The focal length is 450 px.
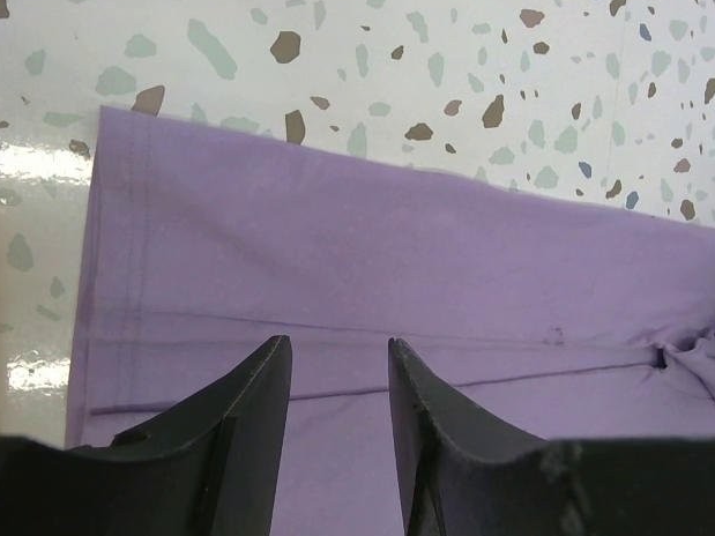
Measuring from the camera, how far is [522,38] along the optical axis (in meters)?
0.297

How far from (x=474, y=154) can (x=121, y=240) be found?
0.213 m

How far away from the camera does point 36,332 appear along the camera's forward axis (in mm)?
212

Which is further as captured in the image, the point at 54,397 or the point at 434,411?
the point at 54,397

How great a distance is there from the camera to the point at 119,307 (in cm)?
22.4

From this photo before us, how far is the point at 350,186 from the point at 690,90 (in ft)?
1.025

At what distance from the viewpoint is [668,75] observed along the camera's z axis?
35.2 cm

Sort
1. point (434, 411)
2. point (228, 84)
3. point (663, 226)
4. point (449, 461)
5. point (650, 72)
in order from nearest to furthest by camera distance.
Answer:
point (449, 461), point (434, 411), point (228, 84), point (650, 72), point (663, 226)

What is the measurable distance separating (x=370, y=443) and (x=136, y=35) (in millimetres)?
260

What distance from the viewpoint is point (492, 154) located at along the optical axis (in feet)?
0.977

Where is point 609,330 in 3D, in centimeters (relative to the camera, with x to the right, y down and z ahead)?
(20.3, 5.1, 35.7)

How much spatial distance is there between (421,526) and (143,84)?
22.6cm

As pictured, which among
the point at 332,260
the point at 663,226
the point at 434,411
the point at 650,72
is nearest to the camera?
the point at 434,411

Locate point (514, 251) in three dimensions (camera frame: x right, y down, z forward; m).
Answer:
(0.110, -0.012, 0.312)

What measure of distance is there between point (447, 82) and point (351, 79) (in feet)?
0.211

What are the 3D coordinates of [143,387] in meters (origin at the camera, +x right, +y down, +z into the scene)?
(-0.110, 0.062, 0.232)

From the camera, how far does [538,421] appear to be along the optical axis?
0.338 m

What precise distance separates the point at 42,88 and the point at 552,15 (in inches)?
12.12

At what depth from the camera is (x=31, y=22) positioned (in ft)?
0.655

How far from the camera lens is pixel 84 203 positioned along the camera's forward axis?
0.703ft

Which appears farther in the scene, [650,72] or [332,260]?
[650,72]

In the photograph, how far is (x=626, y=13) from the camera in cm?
32.9
